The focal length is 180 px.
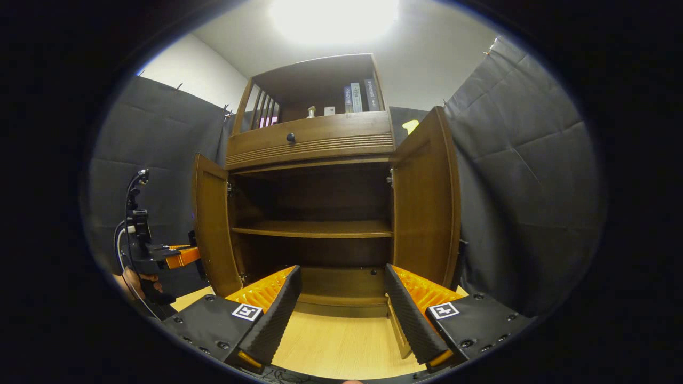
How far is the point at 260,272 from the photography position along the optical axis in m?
0.643

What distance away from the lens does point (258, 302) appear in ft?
0.251

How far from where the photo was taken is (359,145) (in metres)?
0.444

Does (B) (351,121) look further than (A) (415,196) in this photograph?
Yes

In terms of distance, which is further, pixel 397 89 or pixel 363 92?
pixel 397 89

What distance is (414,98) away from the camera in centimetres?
132.9

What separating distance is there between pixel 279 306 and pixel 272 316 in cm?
1.4

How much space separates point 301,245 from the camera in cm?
84.9

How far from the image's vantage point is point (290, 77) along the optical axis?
62.1cm

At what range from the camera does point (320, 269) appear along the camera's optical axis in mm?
784

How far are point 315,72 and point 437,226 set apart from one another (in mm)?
853

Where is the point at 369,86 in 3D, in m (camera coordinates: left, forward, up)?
(-0.114, 0.590, 0.534)

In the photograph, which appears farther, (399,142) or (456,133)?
(399,142)

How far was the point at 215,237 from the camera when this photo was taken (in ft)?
1.360

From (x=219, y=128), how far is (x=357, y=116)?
1.224 metres

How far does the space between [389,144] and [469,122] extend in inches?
34.16

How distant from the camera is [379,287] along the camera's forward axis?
582 mm

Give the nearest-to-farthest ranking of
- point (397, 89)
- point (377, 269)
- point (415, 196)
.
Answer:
point (415, 196), point (377, 269), point (397, 89)

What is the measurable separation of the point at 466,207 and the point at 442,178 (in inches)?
40.70

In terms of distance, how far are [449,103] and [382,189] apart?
3.576 ft

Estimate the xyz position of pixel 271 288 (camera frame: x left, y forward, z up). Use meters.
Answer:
(0.050, 0.096, -0.073)

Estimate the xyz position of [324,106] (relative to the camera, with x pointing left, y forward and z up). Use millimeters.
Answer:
(99, 797, 537)

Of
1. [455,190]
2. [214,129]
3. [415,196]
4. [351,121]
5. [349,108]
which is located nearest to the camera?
[455,190]
